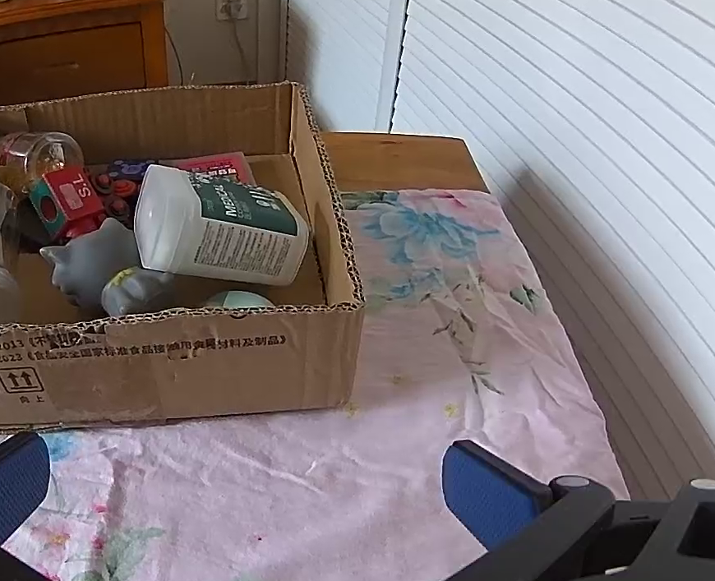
**Which is closer to where the photo was taken from, the open cardboard box located at [121, 371] or the red block located at [68, 195]?**
open cardboard box

**Which is closer to where the photo was taken from, the grey cat toy located at [96, 267] or the point at [99, 178]?**
grey cat toy located at [96, 267]

**Range to the green label located at [219, 227], in centimetres? Just the number.**
30.0

